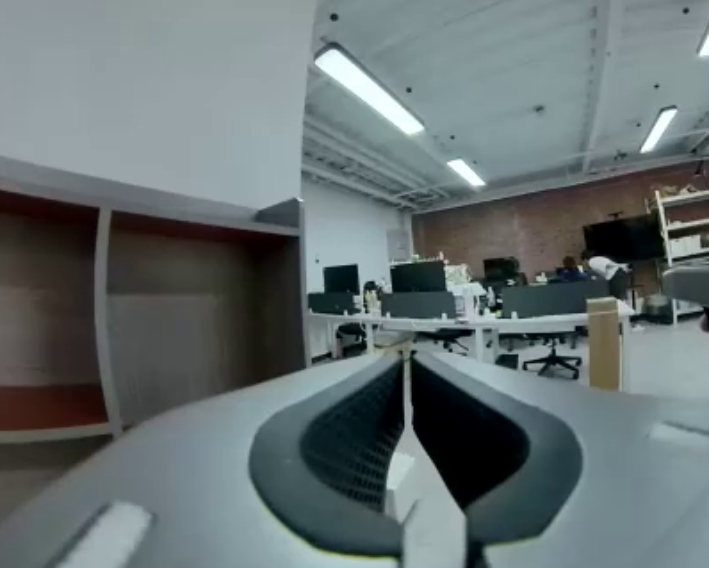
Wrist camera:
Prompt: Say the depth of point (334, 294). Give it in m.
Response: 3.26

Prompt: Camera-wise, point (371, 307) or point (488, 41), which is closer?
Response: point (488, 41)

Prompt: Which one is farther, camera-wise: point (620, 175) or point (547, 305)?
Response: point (620, 175)

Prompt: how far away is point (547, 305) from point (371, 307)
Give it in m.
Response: 1.78

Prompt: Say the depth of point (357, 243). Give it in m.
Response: 4.56

